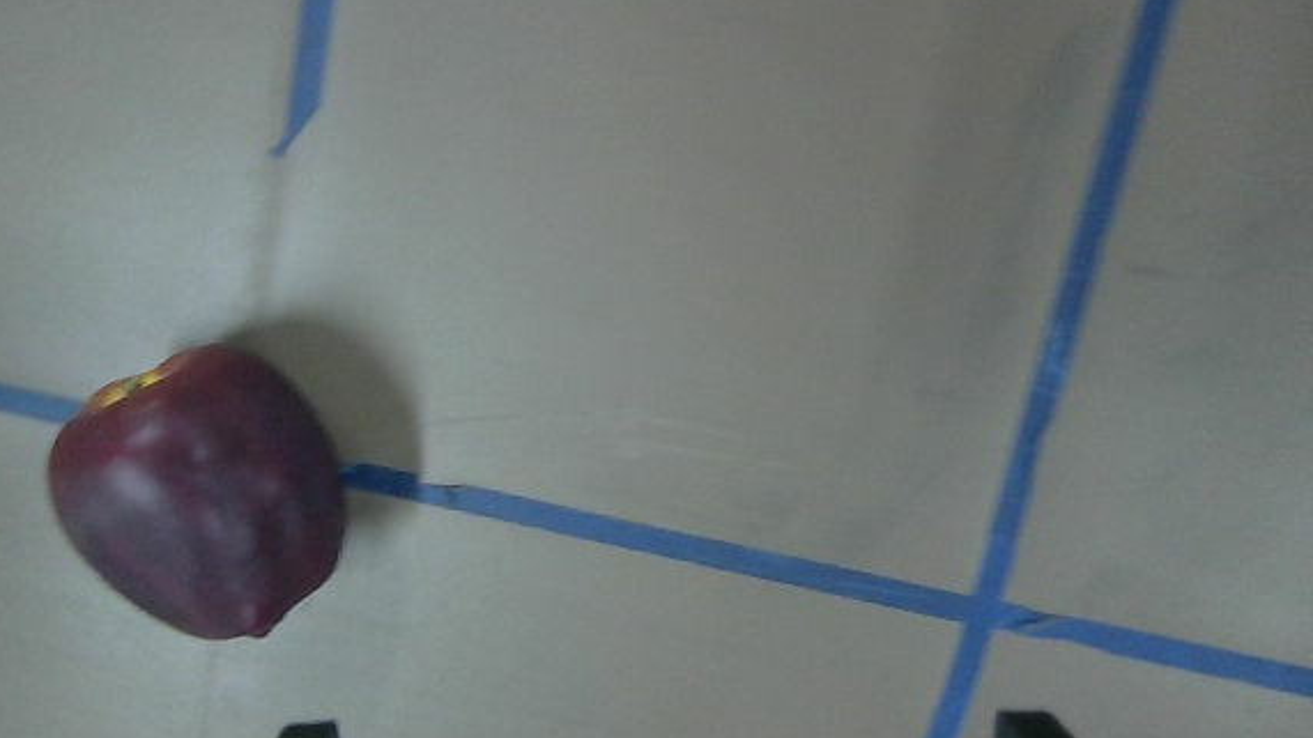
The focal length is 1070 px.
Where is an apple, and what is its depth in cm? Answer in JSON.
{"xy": [196, 477], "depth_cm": 29.6}
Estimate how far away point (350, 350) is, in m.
0.345
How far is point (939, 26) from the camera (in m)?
0.308
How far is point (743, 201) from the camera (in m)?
0.323
